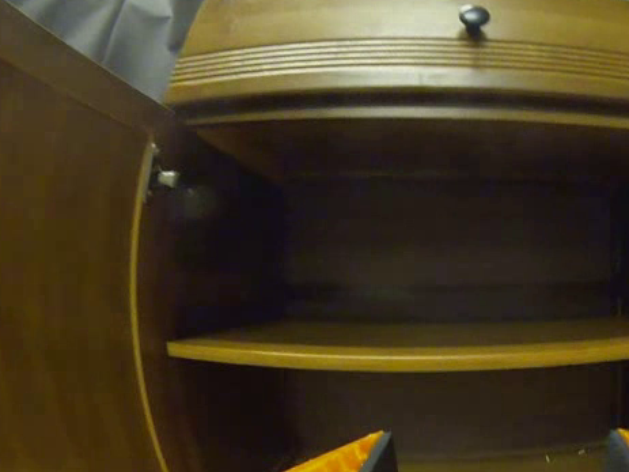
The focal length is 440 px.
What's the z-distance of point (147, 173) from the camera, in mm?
344 millimeters.
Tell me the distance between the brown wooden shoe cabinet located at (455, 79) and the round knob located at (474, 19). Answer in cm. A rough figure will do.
6 centimeters.
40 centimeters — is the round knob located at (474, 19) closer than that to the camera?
Yes.
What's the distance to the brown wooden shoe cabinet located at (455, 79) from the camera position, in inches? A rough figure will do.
12 inches.
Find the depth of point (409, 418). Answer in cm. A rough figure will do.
63 centimeters.
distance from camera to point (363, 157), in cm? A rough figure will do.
48 centimeters.
